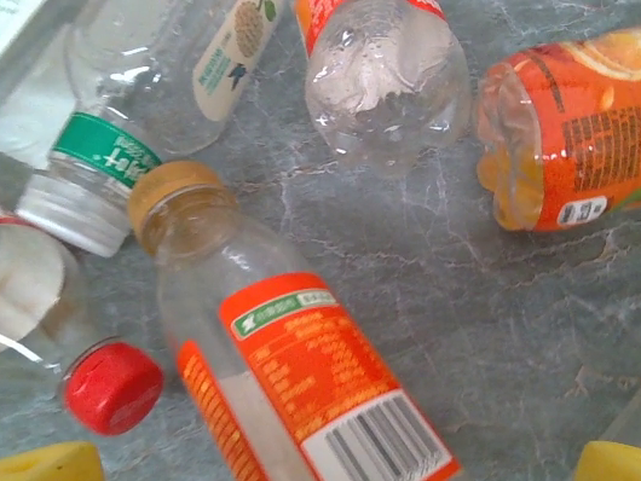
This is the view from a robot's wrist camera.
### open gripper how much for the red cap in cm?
about 3.1 cm

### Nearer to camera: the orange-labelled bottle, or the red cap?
the orange-labelled bottle

